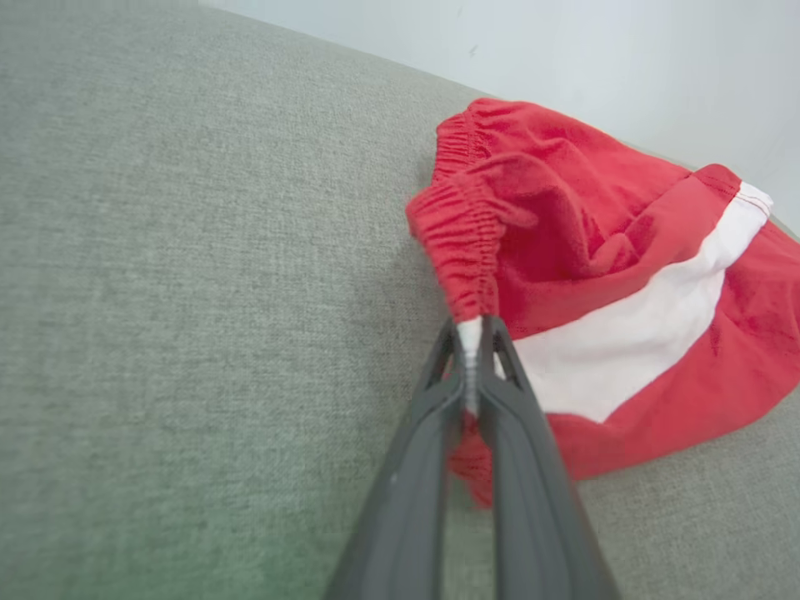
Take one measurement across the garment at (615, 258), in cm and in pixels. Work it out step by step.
True span ≈ 18.1 cm
Edges: (498, 101), (741, 426)
Span in the image = √((741 − 498)² + (426 − 101)²) = 406 px
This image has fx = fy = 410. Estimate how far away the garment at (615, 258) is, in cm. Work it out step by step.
Depth = focal length × true span ÷ span in the image = 410 × 18.1 ÷ 406 = 18.3 cm
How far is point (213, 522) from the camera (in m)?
0.087
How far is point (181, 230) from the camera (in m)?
0.124
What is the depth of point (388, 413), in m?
0.117
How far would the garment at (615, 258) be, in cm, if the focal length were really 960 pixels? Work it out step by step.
Depth = focal length × true span ÷ span in the image = 960 × 18.1 ÷ 406 = 42.8 cm
